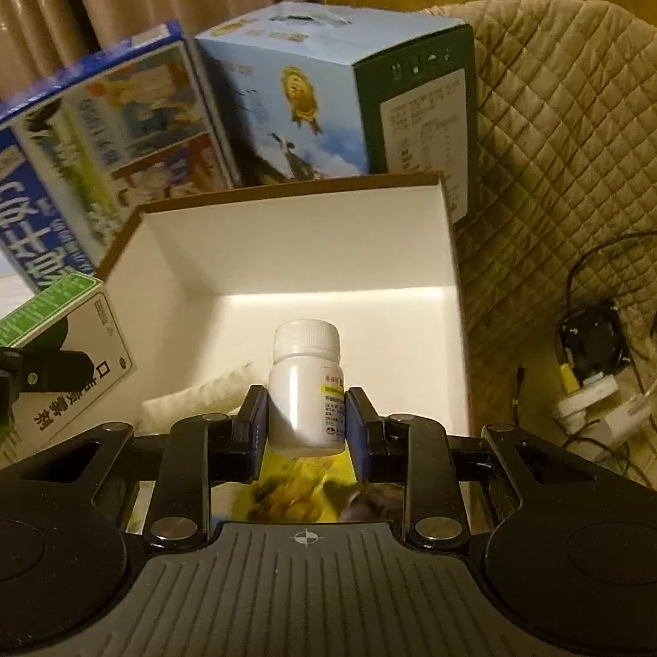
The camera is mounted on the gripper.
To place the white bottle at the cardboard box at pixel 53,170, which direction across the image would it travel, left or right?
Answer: left
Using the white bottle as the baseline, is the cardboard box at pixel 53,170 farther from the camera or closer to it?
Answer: farther
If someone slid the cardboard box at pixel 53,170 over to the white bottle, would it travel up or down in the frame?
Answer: down
